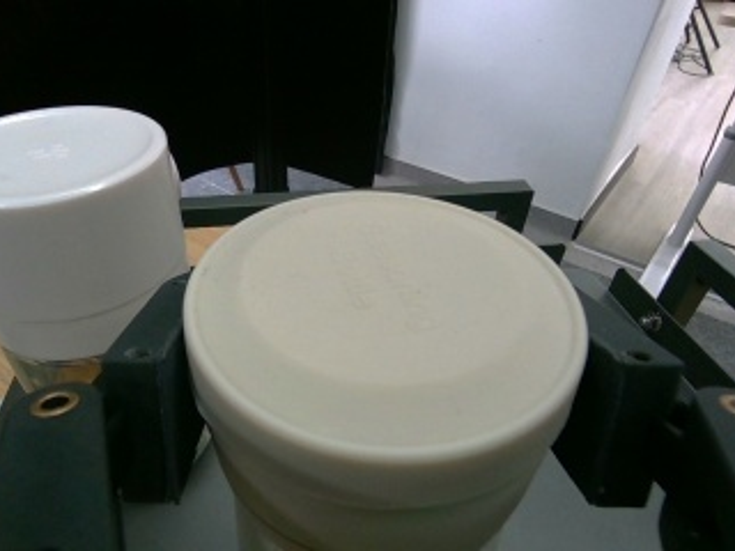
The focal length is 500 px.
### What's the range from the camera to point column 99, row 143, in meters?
It's about 0.115 meters away.

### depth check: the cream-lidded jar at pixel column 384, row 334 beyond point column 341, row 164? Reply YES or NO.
NO.

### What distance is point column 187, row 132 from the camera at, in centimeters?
119.2 centimeters.

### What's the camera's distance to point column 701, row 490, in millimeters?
Roughly 66 millimeters from the viewpoint.

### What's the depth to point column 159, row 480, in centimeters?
Somewhere near 7.0 centimeters.

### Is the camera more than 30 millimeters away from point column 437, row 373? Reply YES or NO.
YES.

